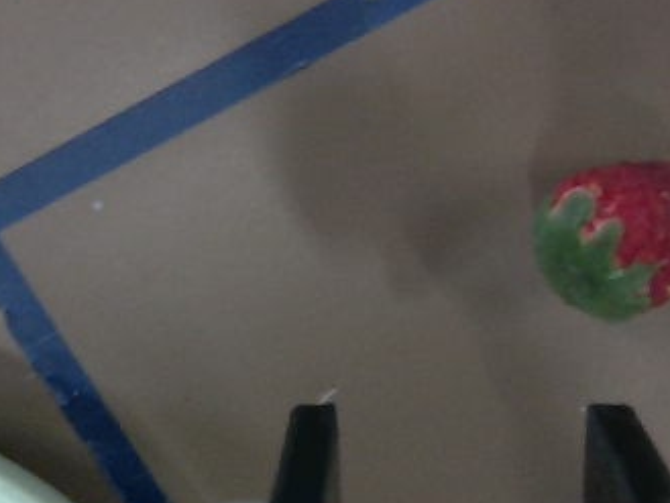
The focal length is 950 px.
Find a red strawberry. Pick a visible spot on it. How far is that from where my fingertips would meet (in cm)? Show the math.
Where the fingertips would meet: pixel (465, 459), depth ≈ 15.9 cm
Red strawberry: pixel (613, 231), depth ≈ 18.0 cm
Forward = object depth - fingertip depth = 18.0 - 15.9 = 2.1 cm
Right of the fingertips ≈ 3.0 cm
Down from the fingertips ≈ -3.8 cm
Distance = √(forward² + right² + down²) = √(2.1² + 3.0² + (-3.8)²) = 5.3 cm
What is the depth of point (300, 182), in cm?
20.3
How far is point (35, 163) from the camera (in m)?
0.200
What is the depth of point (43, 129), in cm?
19.8
